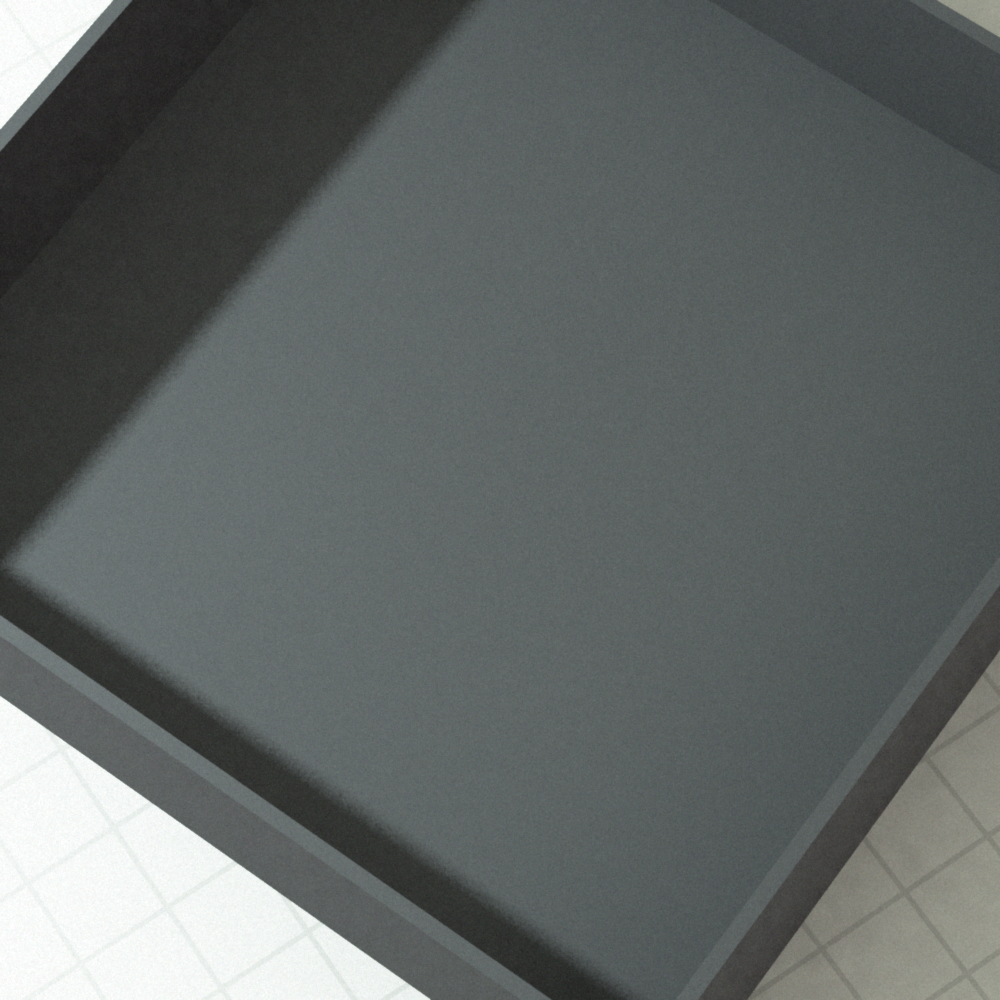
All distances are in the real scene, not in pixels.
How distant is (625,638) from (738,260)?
0.087m

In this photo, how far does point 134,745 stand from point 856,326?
0.175m

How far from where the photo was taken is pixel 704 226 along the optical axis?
0.772 m

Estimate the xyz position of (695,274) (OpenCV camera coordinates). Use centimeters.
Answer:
(4.0, -4.6, 76.8)

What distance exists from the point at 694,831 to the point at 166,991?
106 millimetres

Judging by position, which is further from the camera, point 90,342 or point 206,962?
point 90,342

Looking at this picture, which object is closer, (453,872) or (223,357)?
(453,872)

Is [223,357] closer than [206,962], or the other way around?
[206,962]

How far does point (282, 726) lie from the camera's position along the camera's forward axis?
0.732m

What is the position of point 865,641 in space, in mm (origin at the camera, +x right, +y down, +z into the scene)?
(72, 28, 734)

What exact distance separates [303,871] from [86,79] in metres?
0.171

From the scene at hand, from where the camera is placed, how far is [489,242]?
773mm

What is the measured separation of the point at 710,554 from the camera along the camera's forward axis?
0.743 meters

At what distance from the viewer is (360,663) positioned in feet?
2.418

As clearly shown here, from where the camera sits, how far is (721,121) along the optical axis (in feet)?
2.565

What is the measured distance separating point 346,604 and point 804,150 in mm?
138

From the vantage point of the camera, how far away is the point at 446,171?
0.780 metres

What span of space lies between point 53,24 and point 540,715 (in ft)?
0.629

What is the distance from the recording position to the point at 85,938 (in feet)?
2.362

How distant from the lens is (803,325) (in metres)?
0.762

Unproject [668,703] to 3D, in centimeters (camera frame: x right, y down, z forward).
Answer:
(3.3, 4.0, 73.1)
